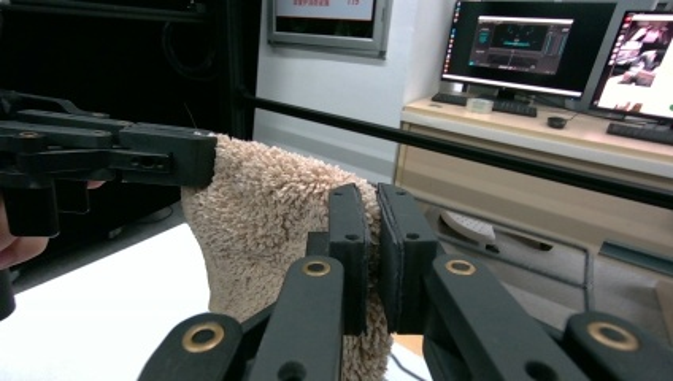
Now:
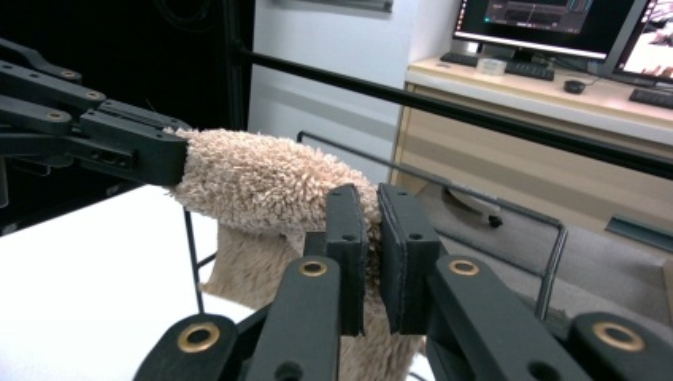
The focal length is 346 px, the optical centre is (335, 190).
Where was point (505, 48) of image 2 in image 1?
[489, 88]
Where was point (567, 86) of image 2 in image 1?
[550, 122]
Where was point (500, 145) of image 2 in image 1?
[493, 177]
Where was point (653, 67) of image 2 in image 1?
[623, 103]
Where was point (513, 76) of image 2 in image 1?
[500, 114]
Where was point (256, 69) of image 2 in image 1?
[258, 113]
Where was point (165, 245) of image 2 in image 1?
[201, 282]
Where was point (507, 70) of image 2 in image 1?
[494, 108]
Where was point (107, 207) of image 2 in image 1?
[140, 248]
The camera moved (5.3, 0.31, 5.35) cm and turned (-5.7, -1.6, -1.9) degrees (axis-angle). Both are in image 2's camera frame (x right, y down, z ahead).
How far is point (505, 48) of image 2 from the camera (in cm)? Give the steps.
In image 1: (489, 88)
Lens distortion: small
Without the rotation = (489, 88) rotated by (5.7, 1.6, 1.9) degrees = (510, 53)
Parallax in x = 510 - 505 = 5 px, too small to triangulate
Estimated depth ≈ 147.5 cm
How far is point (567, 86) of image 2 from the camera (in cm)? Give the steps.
In image 1: (550, 122)
Lens distortion: small
Without the rotation = (550, 122) rotated by (5.7, 1.6, 1.9) degrees = (572, 92)
Parallax in y = 92 - 86 = 6 px, too small to triangulate
Estimated depth ≈ 114.8 cm
